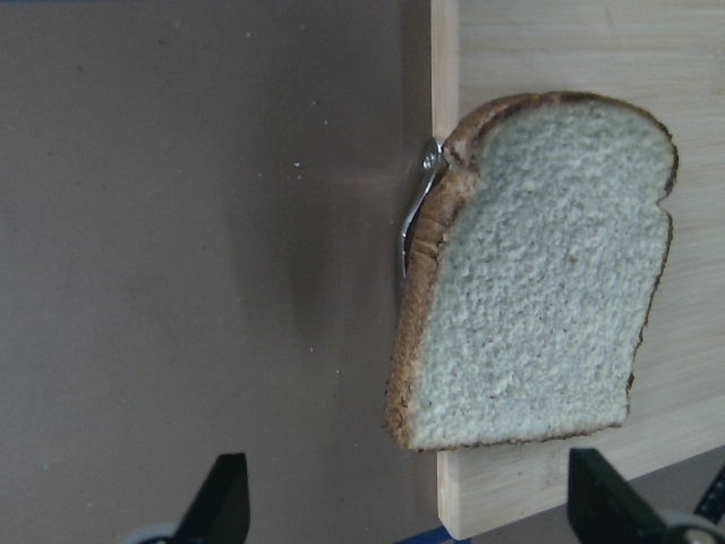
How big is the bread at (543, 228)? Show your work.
True size ≈ 13.0 cm
Edges: (507, 441), (566, 93)
Size in the image = √((566 - 507)² + (441 - 93)²) = 353 px
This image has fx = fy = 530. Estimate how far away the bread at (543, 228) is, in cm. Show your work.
Depth = focal length × true size / size in the image = 530 × 13.0 / 353 = 19.5 cm
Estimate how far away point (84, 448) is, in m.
0.180
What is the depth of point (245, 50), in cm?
16.3
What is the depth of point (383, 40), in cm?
17.6
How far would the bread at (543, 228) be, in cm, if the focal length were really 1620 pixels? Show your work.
Depth = focal length × true size / size in the image = 1620 × 13.0 / 353 = 59.7 cm
